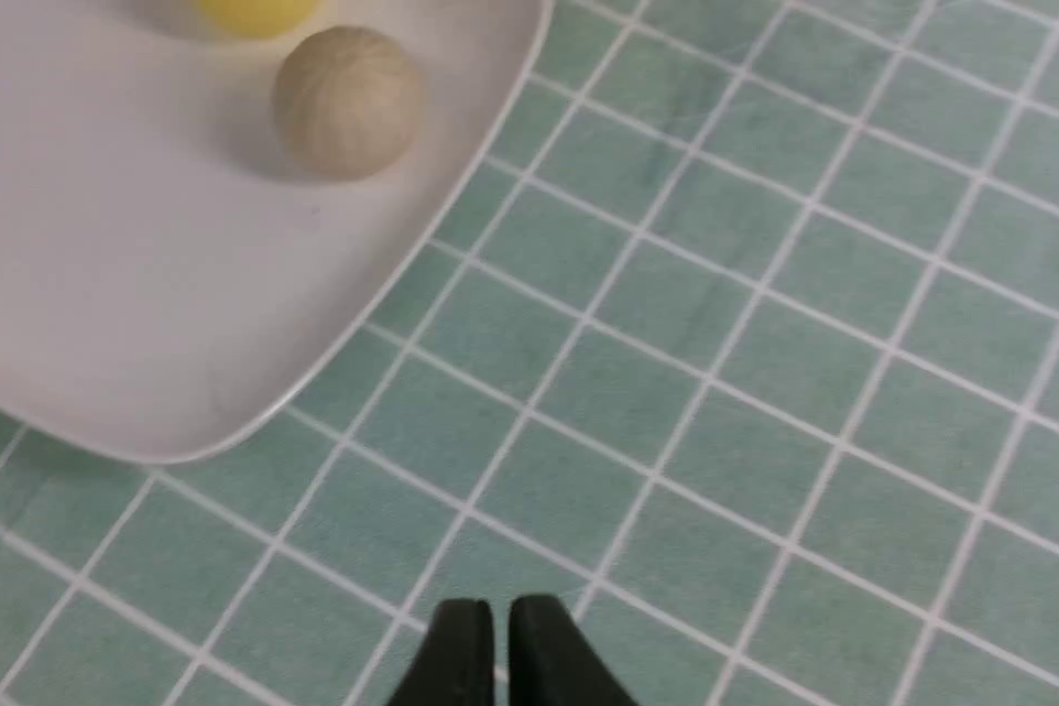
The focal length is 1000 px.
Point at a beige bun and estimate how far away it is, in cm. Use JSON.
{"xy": [348, 102], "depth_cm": 33.8}
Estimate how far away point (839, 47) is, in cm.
39.6
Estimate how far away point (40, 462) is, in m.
0.341
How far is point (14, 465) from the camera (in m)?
0.341
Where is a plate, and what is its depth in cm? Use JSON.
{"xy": [59, 275], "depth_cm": 35.7}
